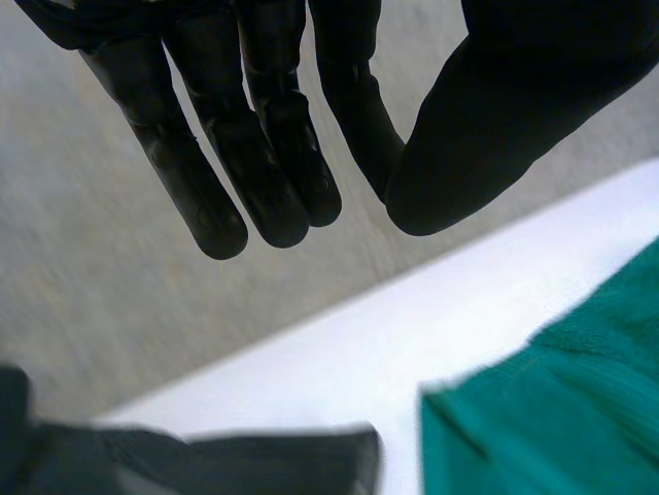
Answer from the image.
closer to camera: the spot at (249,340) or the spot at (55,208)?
The spot at (55,208)
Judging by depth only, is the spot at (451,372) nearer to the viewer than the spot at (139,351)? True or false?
True
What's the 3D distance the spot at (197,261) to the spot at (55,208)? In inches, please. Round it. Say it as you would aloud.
Eight inches
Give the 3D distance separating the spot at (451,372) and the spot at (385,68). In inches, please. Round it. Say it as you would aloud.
Nineteen inches
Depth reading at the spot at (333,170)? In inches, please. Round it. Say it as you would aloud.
Twenty-six inches
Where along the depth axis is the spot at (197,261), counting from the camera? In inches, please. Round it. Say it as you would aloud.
Twenty-four inches
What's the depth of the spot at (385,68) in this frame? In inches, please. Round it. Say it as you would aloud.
Twenty-six inches
